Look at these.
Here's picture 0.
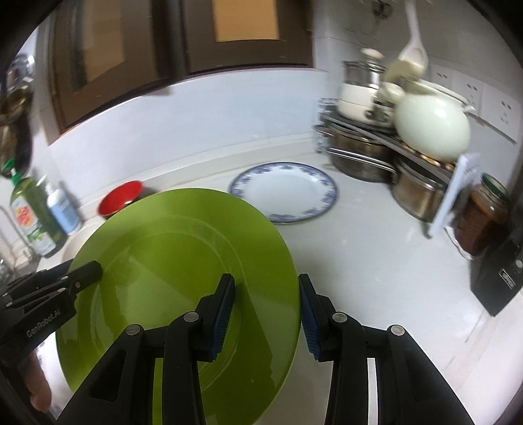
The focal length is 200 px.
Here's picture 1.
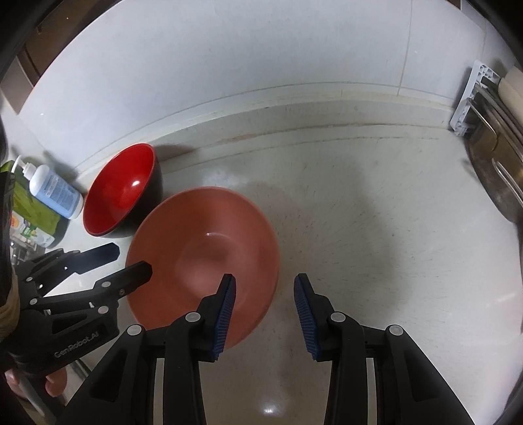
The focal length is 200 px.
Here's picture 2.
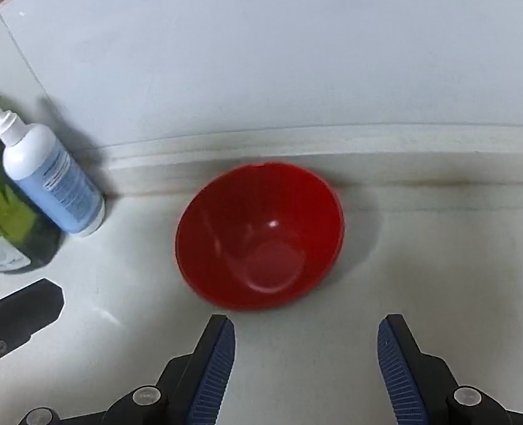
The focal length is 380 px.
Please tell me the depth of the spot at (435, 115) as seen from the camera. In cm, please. 27.7 cm
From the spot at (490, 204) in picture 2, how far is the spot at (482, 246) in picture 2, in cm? 4.6 cm
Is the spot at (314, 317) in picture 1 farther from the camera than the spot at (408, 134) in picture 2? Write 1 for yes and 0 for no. 0
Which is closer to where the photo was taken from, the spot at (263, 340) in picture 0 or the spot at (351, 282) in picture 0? the spot at (263, 340) in picture 0
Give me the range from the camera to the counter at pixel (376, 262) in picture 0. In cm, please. 25.8 cm
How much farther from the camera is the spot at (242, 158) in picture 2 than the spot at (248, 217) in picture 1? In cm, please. 18.5 cm
